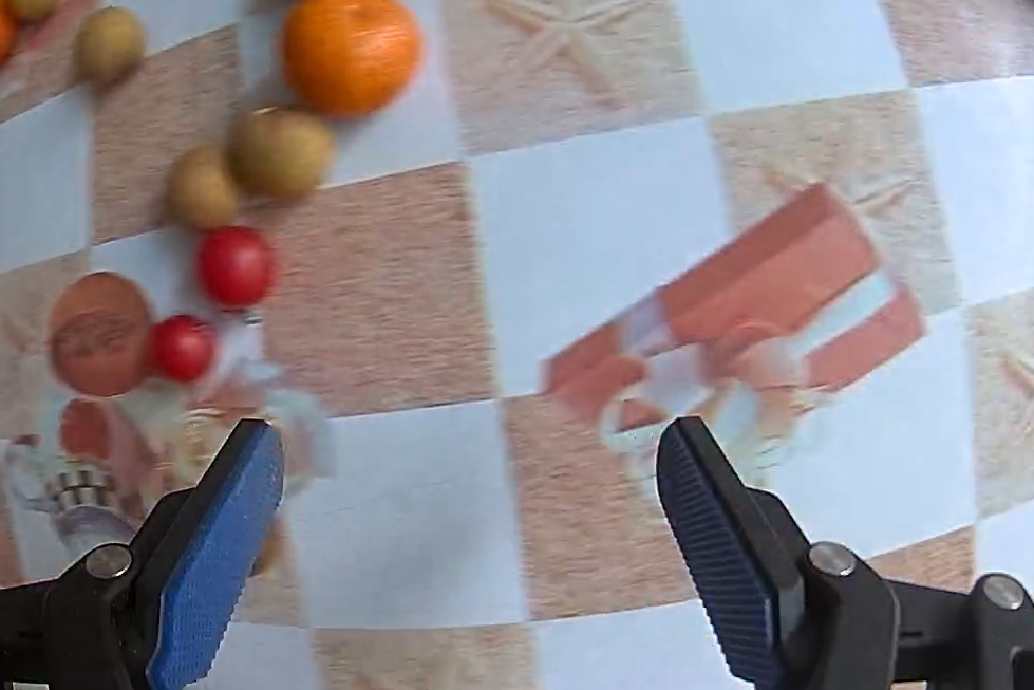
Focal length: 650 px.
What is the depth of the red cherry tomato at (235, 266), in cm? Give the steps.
Real span ≈ 2.2 cm
Edges: (235, 225), (235, 309)
Apparent span = 309 − 225 = 84 px
Distance from the camera = focal length × real span ÷ apparent span = 650 × 2.2 ÷ 84 = 17.0 cm
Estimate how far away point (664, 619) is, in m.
0.148
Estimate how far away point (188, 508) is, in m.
0.084
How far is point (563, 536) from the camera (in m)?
0.156
